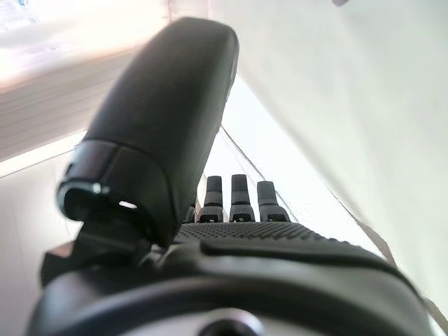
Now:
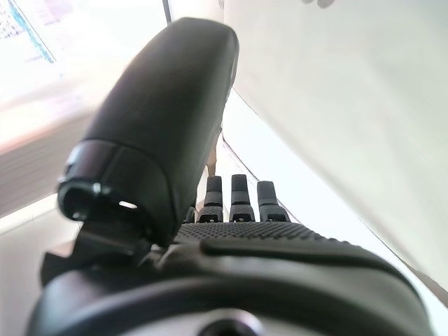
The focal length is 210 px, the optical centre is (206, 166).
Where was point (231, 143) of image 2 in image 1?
hidden
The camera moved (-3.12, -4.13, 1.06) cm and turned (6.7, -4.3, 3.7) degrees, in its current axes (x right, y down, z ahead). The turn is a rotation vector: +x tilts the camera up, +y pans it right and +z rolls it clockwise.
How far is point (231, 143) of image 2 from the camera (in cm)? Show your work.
In image 1: hidden, so can't triangulate
Depth by eye ≈ 78.9 cm
